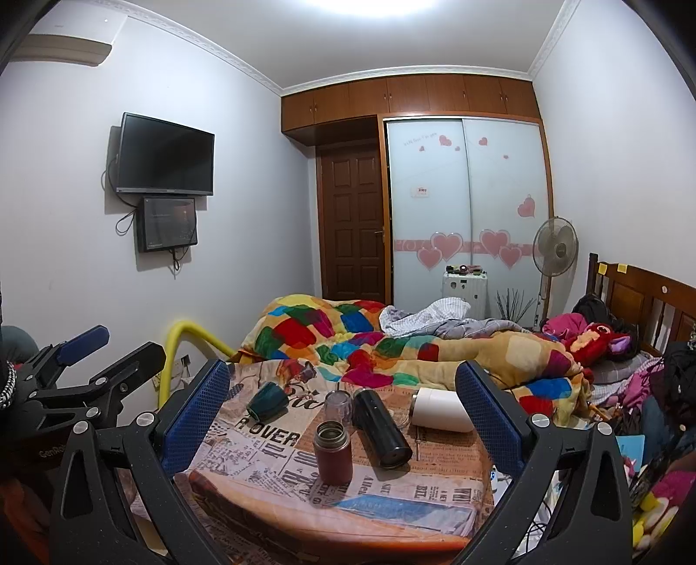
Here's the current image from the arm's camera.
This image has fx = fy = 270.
Could you check if the dark green cup near column 266, row 400 is closer to the camera than 1.1ft? Yes or no?

no

What's the distance from my viewpoint to the spot at column 271, row 155? In feet, please. Tell me briefly.

The depth of the spot at column 271, row 155 is 7.5ft.

Depth estimate for the spot at column 286, row 250, please. In feet, please. Answer in a sentence.

Along the camera's viewing axis, the spot at column 286, row 250 is 8.8ft out.

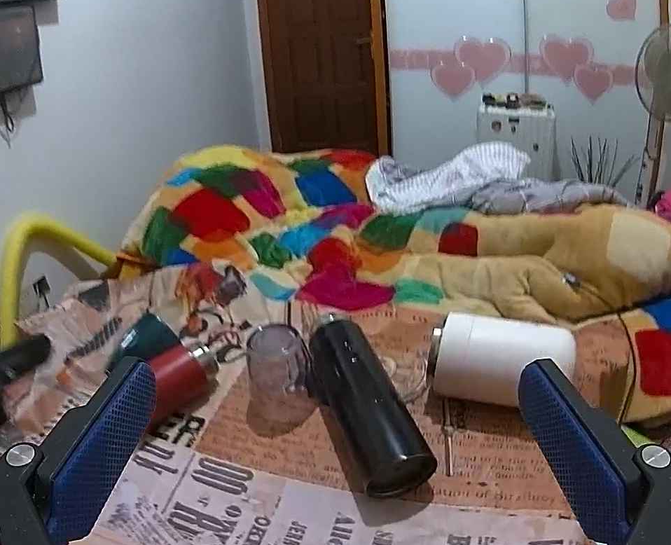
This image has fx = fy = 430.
Could you check if the dark green cup near column 147, row 335 is closer to the camera than 4ft? Yes or no?

yes

What's the distance from my viewpoint to the white cylindrical tumbler near column 501, row 358? In feet, please. Answer in a sentence.

The depth of the white cylindrical tumbler near column 501, row 358 is 1.2ft.

Depth estimate for the long black cylindrical bottle near column 372, row 409, please. In feet, please. Answer in a sentence.

Along the camera's viewing axis, the long black cylindrical bottle near column 372, row 409 is 1.2ft out.

